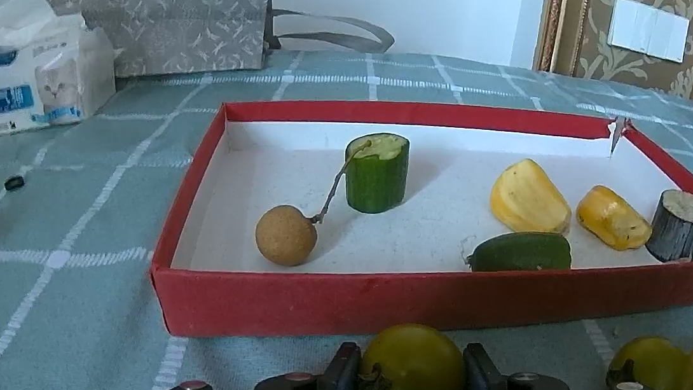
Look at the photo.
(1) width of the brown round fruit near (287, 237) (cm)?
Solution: 2.7 centimetres.
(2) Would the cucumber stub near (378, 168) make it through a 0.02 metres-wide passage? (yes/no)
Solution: No.
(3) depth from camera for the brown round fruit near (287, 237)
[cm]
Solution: 20.4 centimetres.
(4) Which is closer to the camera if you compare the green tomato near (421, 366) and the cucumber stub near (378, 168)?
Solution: The green tomato.
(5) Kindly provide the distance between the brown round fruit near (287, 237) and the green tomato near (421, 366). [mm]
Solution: 99 millimetres.
